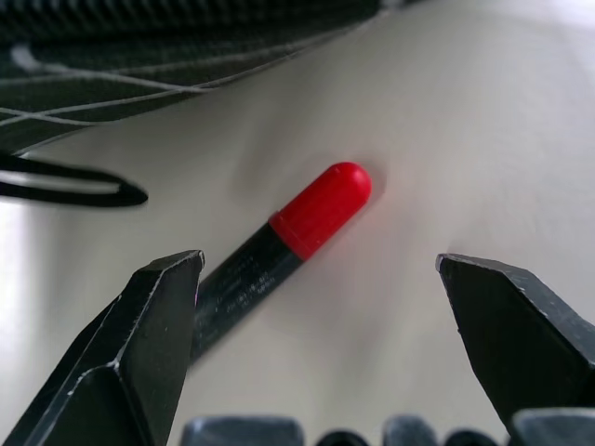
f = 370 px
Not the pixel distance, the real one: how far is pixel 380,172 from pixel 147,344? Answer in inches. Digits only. 3
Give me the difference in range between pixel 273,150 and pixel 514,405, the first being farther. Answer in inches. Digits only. 2
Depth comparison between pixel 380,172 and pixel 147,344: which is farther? pixel 380,172
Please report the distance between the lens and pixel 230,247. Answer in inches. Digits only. 5
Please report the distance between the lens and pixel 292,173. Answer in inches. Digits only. 5
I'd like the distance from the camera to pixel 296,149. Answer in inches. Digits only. 5
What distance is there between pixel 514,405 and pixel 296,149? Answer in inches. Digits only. 4
